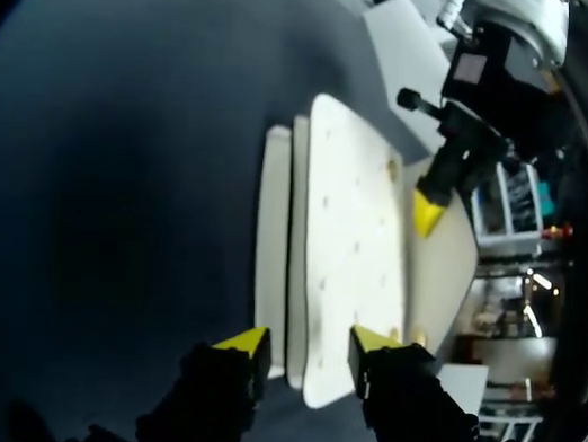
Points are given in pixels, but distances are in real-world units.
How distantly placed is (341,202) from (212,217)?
8.4 centimetres

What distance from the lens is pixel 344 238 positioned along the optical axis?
0.481 feet

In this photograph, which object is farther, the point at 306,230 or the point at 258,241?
the point at 258,241

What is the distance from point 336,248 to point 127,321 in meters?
0.132

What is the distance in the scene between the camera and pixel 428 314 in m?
0.168

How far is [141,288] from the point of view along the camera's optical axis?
0.113 m

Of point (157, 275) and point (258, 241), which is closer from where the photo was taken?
point (157, 275)

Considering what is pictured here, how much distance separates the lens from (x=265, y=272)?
0.164 metres

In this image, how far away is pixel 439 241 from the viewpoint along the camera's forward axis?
17.2cm

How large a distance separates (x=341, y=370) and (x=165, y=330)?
0.373 ft

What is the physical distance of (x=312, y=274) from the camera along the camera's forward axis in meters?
0.125

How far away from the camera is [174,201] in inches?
5.33

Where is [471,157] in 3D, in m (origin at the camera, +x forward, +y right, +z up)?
(0.147, 0.139, 0.054)

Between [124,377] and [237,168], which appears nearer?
[124,377]

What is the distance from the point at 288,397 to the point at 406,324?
126 mm

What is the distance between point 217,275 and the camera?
147mm

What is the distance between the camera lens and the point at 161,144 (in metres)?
0.133

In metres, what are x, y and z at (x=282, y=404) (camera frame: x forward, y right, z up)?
(0.158, -0.012, -0.152)

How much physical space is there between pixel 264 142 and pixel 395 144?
0.287 meters

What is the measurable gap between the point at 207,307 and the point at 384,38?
1.978 ft

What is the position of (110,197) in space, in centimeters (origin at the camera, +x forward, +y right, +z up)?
(10.8, -10.5, 1.5)
